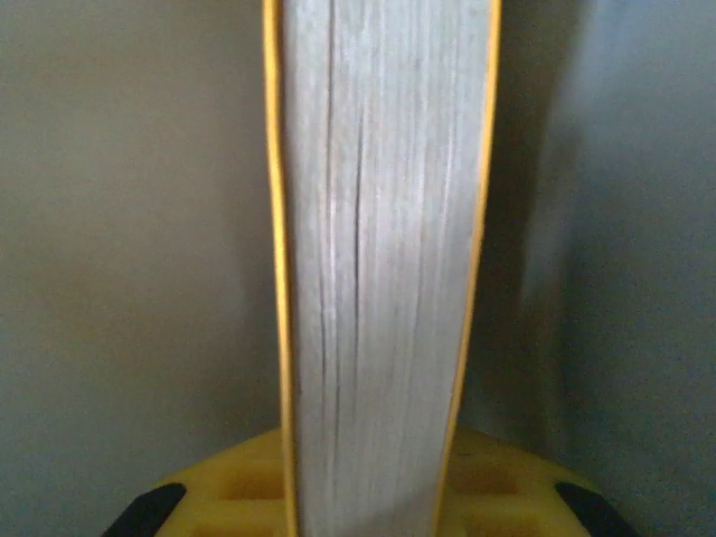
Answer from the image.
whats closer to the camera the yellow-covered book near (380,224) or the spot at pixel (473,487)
yellow-covered book near (380,224)

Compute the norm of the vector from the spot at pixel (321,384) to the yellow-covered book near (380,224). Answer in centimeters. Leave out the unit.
1.8

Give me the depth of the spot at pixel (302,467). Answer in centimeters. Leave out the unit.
5.0

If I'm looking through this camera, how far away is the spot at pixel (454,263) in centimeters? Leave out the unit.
4.6

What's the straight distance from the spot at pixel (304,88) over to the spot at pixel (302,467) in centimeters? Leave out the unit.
4.0

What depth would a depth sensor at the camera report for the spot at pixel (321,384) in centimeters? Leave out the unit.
4.7

